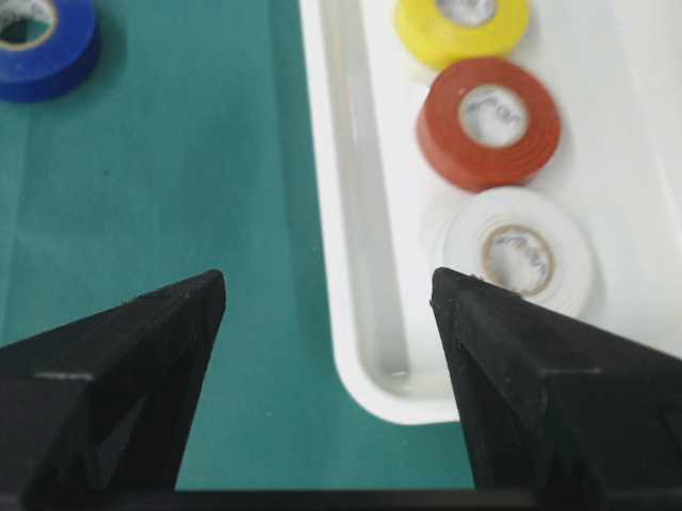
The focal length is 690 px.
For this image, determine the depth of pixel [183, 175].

34.7 centimeters

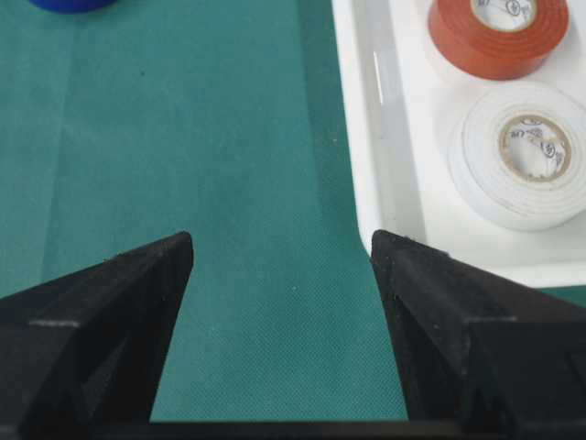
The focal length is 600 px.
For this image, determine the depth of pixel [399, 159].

30.7 centimeters

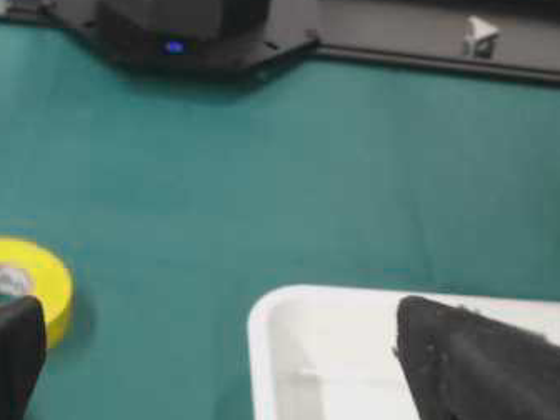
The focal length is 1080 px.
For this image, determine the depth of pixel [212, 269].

58.2 centimeters

